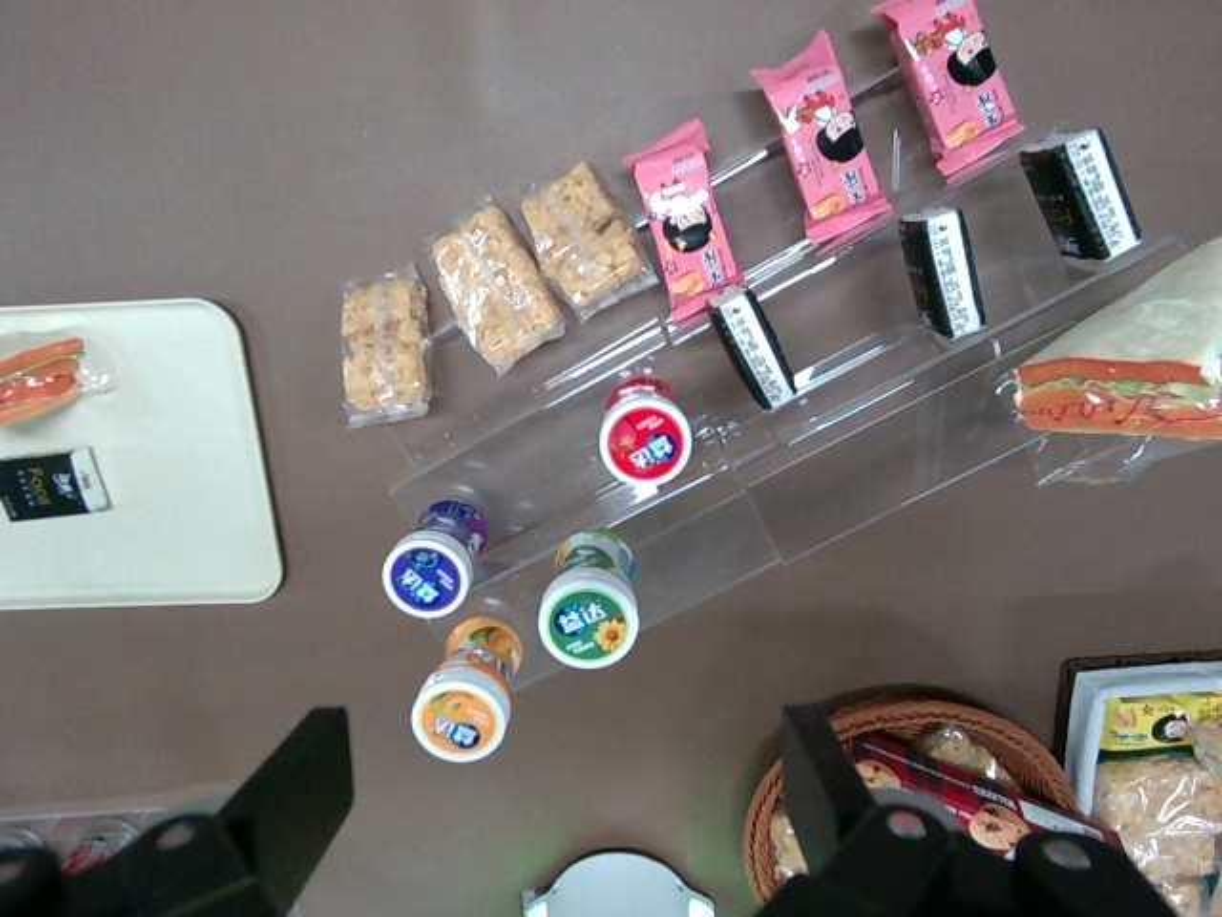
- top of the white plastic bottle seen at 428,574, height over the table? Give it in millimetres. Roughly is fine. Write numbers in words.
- One hundred seventy millimetres
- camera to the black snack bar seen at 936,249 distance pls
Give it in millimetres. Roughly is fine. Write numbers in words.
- Four hundred twenty-nine millimetres
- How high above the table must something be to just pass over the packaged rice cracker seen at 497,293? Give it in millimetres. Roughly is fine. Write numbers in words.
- Fifty-five millimetres
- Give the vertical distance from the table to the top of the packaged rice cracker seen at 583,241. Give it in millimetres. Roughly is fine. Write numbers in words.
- Sixty-two millimetres
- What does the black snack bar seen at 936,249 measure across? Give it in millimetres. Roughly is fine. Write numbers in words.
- Forty-one millimetres
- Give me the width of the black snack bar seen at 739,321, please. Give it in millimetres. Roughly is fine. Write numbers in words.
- Thirty millimetres
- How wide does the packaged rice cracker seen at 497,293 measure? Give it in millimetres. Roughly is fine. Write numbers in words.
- Seventy-six millimetres
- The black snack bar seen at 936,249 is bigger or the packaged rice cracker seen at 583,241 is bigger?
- The packaged rice cracker
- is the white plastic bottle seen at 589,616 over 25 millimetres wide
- Yes
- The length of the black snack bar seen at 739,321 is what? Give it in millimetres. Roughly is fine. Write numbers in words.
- Seventy-seven millimetres
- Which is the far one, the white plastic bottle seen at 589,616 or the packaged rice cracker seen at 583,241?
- The packaged rice cracker
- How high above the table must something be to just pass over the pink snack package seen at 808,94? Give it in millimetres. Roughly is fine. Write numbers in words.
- Sixty-nine millimetres
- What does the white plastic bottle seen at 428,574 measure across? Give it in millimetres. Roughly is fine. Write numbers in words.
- Forty-eight millimetres
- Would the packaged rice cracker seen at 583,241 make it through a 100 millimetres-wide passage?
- Yes
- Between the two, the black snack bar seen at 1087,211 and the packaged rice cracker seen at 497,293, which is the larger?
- The packaged rice cracker
